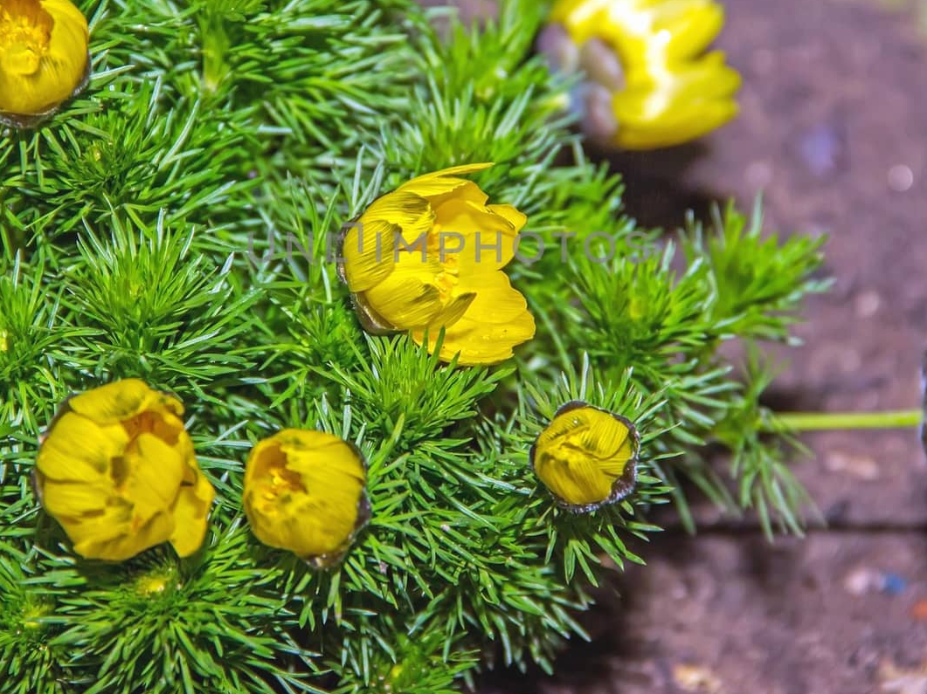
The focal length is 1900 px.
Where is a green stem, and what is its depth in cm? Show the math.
Position in the image: (848, 420)
Edges: (776, 420), (920, 419)
Apparent size = √((920 − 776)² + (420 − 419)²) = 144 px
Real size ≈ 2.6 cm
Depth = focal length × real size / apparent size = 1900 × 2.6 / 144 = 34.3 cm
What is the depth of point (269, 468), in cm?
28.6
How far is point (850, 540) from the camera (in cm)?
38.9
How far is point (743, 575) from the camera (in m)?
0.379
